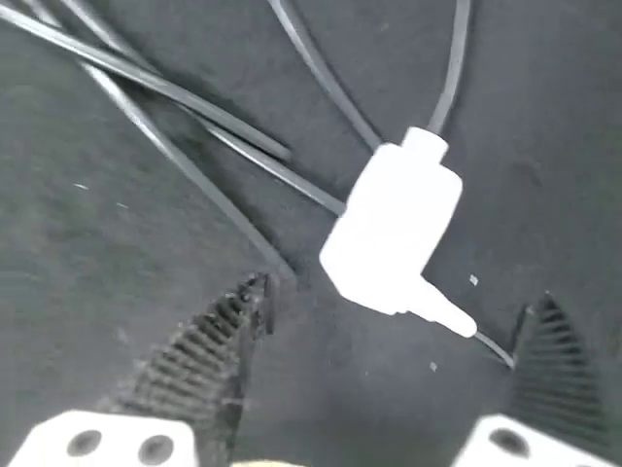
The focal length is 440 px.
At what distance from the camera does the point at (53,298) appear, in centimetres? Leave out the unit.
16.7
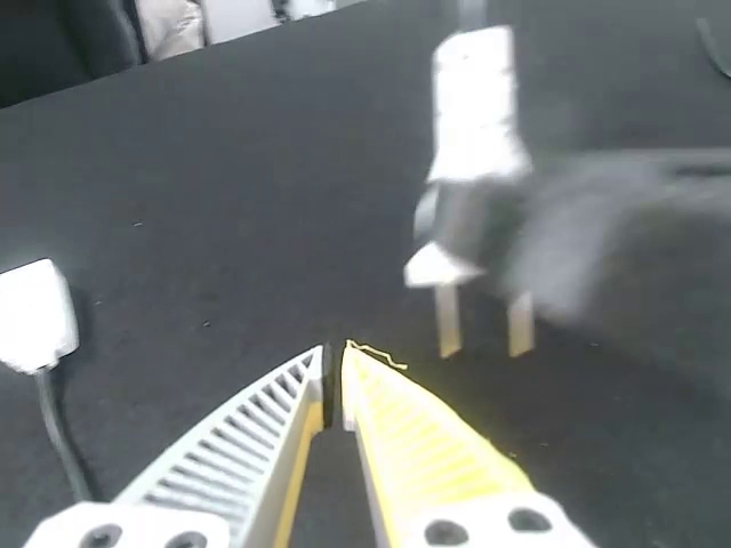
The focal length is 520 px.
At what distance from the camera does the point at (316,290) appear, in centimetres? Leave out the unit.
28.5
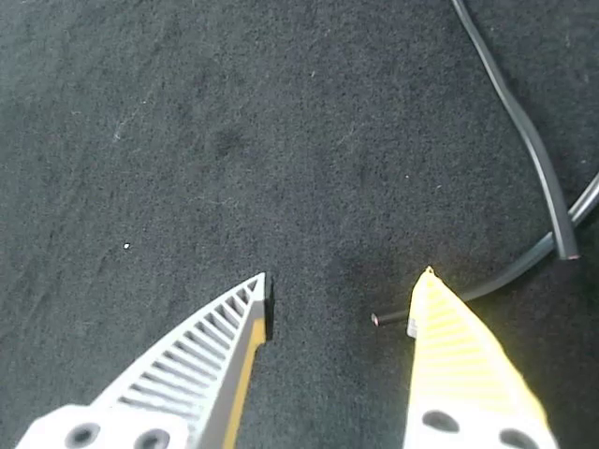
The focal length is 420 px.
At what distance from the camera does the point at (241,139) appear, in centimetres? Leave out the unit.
16.9
